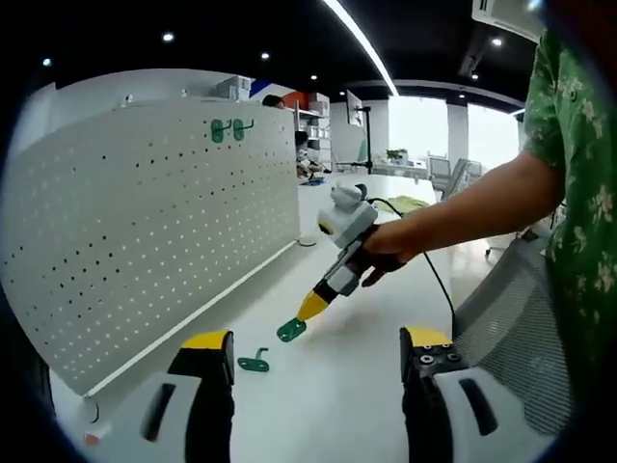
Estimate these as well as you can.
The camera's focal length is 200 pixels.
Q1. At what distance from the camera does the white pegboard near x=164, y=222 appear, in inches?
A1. 9.9 inches, roughly.

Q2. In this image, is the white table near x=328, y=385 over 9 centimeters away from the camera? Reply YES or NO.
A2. YES

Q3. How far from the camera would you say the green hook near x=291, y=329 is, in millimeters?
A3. 247 millimeters or so.

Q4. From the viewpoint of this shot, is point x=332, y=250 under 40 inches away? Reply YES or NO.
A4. YES

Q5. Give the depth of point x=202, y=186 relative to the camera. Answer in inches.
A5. Estimated at 11.9 inches.

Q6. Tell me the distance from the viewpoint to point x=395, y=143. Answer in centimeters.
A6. It's about 469.0 centimeters away.

